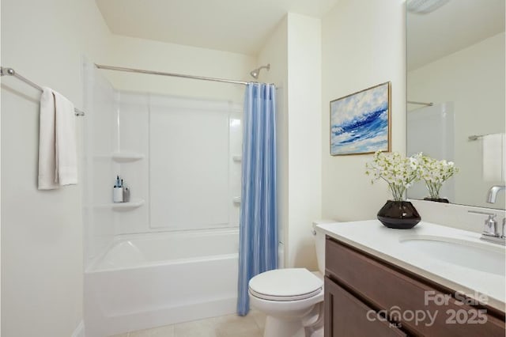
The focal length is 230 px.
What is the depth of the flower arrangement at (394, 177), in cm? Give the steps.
Opposite edges: (375, 152), (417, 179)
True span ≈ 25.7 cm
Span in pixels = √((417 - 375)² + (179 - 152)²) = 50 px
Depth = focal length × true span / span in pixels = 230 × 25.7 / 50 = 118.2 cm
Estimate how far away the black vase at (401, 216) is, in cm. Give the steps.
Opposite edges: (376, 215), (420, 217)
True span ≈ 21.2 cm
Span in pixels = √((420 - 376)² + (217 - 215)²) = 44 px
Depth = focal length × true span / span in pixels = 230 × 21.2 / 44 = 110.8 cm
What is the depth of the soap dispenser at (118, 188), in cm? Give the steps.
Opposite edges: (118, 175), (118, 202)
True span ≈ 28.3 cm
Span in pixels = 202 - 175 = 27 px
Depth = focal length × true span / span in pixels = 230 × 28.3 / 27 = 241.1 cm
